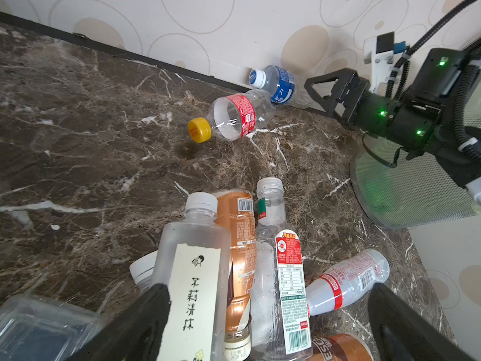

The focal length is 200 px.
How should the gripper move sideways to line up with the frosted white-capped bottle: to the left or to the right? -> right
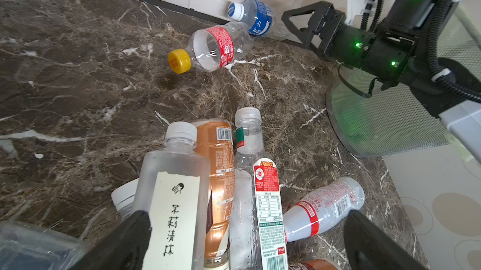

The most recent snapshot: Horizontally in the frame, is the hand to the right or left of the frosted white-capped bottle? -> left
